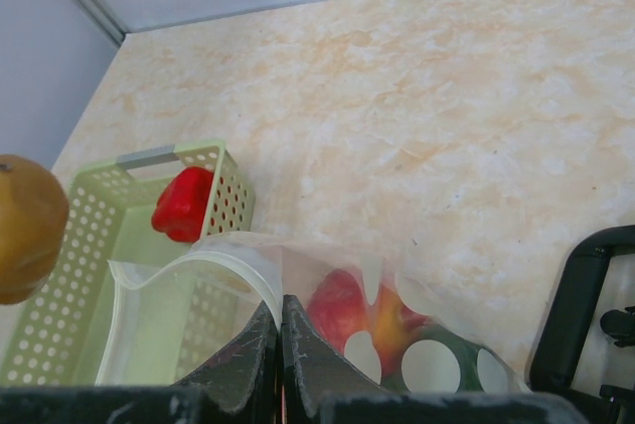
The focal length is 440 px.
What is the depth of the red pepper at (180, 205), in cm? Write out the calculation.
Actual span ≈ 7.9 cm
Edge pixels: (173, 240), (189, 167)
Apparent span = √((189 - 173)² + (240 - 167)²) = 75 px
Distance from the camera = focal length × actual span / apparent span = 440 × 7.9 / 75 = 46.3 cm
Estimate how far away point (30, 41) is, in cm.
68.3
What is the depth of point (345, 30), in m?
0.543
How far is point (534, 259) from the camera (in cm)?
34.0
